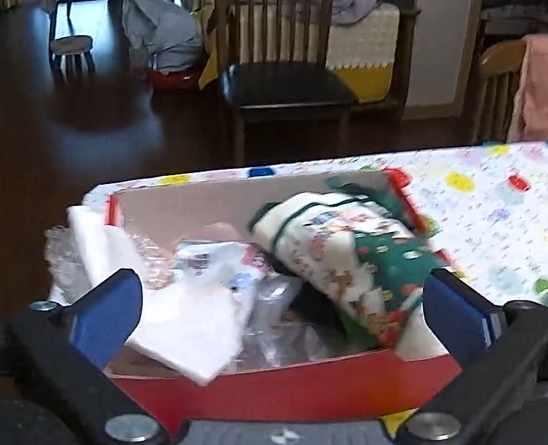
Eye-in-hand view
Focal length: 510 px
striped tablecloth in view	No.
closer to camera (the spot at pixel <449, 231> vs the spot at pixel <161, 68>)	The spot at pixel <449, 231>.
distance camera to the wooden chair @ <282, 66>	1.84 m.
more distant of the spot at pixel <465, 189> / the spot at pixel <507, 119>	The spot at pixel <507, 119>.
